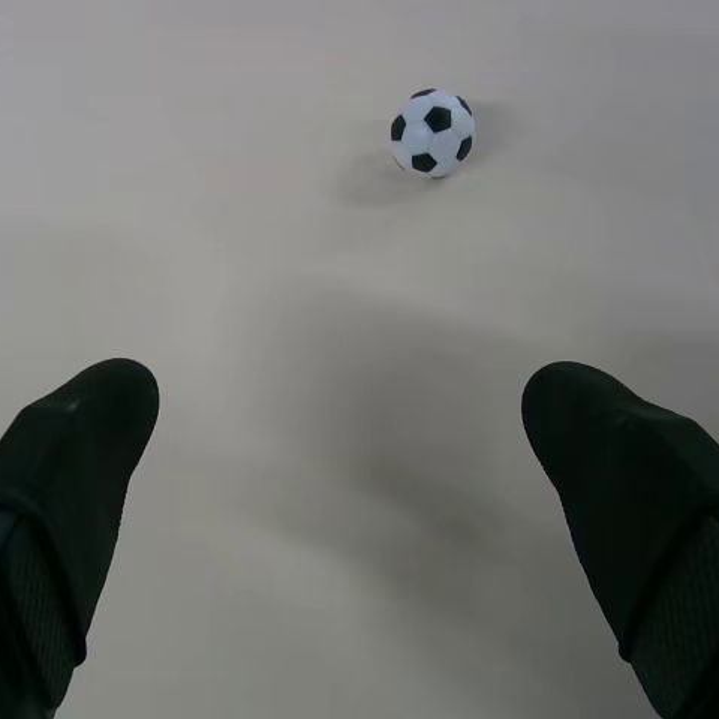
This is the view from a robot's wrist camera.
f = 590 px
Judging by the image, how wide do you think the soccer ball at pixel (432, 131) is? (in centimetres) About 2.2 cm.
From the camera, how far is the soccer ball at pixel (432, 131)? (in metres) About 0.159 m.
